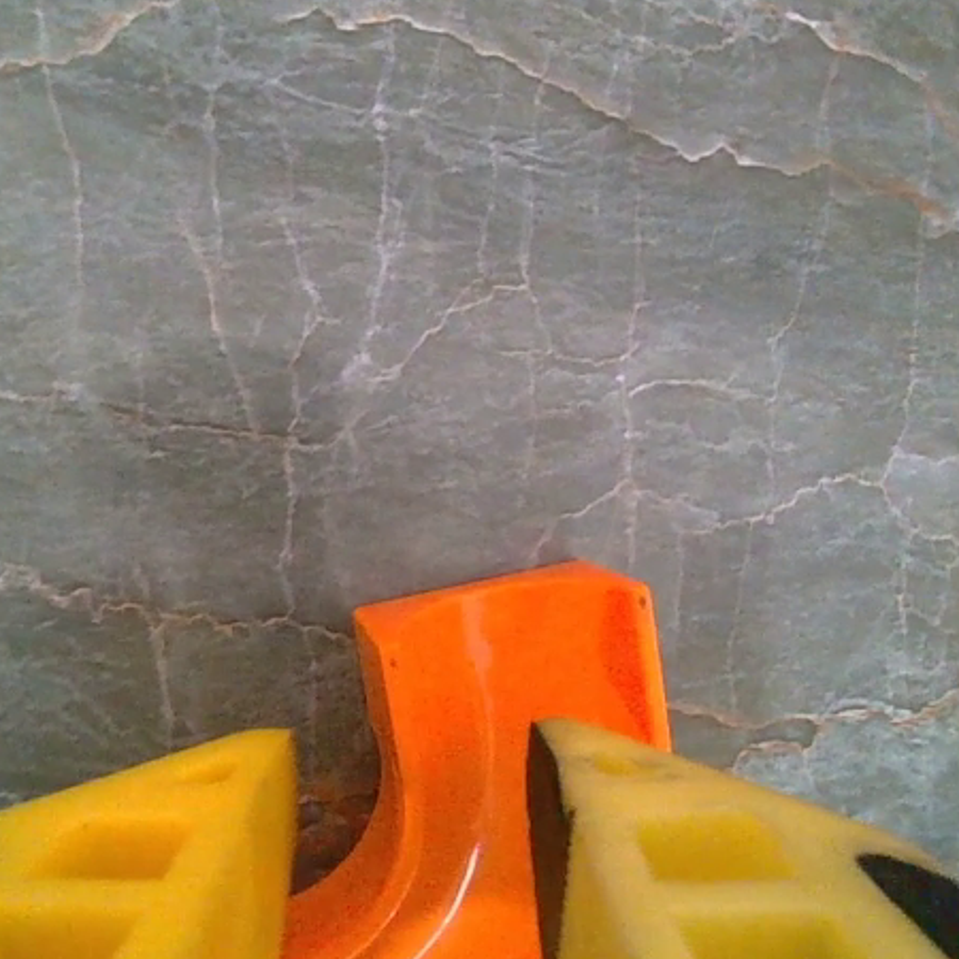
- Sideways distance, fingertips to the orange plastic arch seen at (465, 665) (cm)?
= right by 0.7
- How far above or below the gripper's pointing line does the orange plastic arch seen at (465, 665) sit in the in-hand camera (cm)?
= up by 0.9
- Along the approach direction, how far must the gripper still advance to reach the orange plastic arch seen at (465, 665) (cm)?
= 0.6
